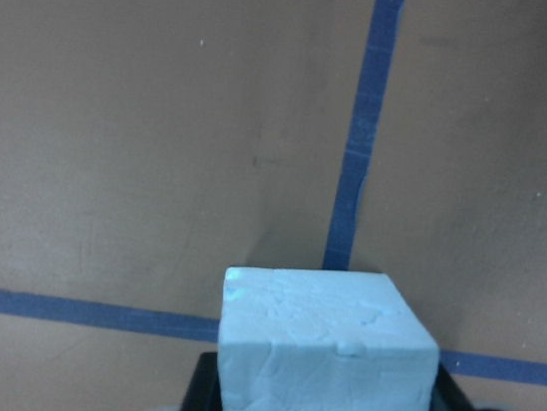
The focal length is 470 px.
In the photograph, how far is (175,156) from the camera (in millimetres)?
167

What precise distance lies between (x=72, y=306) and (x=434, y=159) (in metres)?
0.146

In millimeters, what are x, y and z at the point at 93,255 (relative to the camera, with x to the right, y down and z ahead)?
(-67, 19, 174)

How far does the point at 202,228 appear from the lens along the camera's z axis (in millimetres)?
174

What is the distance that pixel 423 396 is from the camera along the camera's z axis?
125mm

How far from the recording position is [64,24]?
0.515 feet

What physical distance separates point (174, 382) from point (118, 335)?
2.9cm

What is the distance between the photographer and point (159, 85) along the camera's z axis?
0.162 m

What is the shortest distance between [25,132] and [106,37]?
0.044 m

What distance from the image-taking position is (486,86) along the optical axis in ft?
0.544

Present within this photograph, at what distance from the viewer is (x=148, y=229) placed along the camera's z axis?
0.173m

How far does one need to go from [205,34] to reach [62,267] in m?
0.100

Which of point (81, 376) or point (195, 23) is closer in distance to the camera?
point (195, 23)

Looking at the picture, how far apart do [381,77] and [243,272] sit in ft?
0.279

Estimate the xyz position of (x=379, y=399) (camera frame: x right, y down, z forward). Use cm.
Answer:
(2.9, 5.4, 12.9)

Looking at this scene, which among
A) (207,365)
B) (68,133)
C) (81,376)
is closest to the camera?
(207,365)

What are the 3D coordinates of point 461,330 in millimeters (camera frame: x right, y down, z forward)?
(75, 50, 186)

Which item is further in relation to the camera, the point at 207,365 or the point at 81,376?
the point at 81,376

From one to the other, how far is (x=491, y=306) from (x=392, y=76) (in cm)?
9.9

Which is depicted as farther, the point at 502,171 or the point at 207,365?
the point at 502,171

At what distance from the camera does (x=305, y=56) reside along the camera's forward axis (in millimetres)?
162

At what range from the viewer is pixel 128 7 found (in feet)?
0.513

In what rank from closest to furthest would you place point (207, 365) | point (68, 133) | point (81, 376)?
1. point (207, 365)
2. point (68, 133)
3. point (81, 376)
